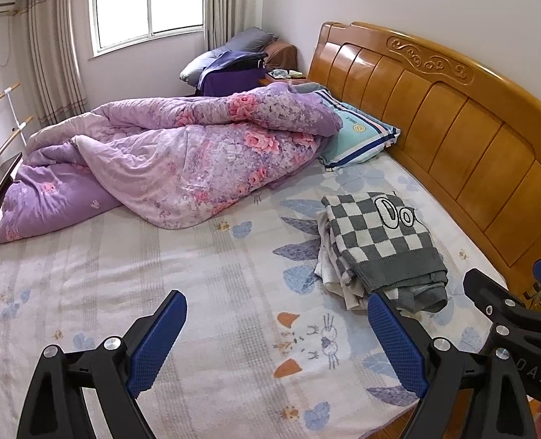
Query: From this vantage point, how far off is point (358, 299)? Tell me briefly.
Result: About 0.554 metres from the camera.
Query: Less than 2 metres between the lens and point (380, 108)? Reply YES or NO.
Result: YES.
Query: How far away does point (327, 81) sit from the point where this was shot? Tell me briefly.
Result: Approximately 1.365 metres.
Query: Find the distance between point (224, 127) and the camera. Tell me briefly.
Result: 0.848 metres, roughly.
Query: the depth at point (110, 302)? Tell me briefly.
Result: 0.550 metres.
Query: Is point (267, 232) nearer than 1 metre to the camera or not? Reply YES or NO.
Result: YES.
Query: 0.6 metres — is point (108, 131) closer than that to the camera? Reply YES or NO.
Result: NO.
